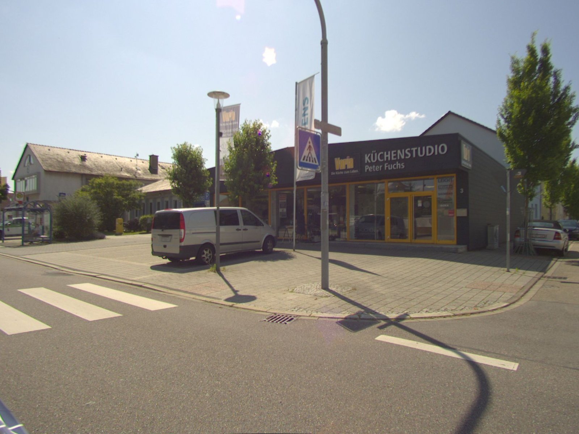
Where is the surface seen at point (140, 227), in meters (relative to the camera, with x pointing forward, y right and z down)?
(33.54, -14.12, 0.93)

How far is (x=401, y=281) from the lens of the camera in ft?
29.9

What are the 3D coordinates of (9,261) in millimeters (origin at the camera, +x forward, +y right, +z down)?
(13787, -11082, 1724)

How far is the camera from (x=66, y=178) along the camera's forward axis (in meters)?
44.2

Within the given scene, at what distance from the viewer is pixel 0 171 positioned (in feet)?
126

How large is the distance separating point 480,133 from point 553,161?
19819 mm

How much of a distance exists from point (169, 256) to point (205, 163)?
393 inches

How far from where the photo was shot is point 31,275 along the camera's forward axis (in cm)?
1030

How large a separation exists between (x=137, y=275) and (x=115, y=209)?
25.8m

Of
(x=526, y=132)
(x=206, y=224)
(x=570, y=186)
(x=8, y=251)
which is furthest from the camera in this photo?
(x=570, y=186)

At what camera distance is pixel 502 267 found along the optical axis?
1156cm

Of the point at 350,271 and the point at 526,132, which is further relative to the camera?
the point at 526,132

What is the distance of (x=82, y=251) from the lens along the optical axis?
686 inches

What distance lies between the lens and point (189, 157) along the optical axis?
1954 centimetres

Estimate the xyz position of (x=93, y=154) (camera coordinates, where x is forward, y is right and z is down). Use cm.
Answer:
(5201, -2897, -896)

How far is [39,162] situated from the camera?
43304 mm

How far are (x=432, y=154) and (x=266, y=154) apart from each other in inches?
261

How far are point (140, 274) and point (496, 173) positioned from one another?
34.9 feet

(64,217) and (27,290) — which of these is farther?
(64,217)

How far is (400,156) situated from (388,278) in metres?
6.73

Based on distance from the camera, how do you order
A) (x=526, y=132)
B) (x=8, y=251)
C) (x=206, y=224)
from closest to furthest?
1. (x=206, y=224)
2. (x=526, y=132)
3. (x=8, y=251)

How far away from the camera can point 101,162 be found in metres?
50.9

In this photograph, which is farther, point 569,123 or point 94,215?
point 94,215
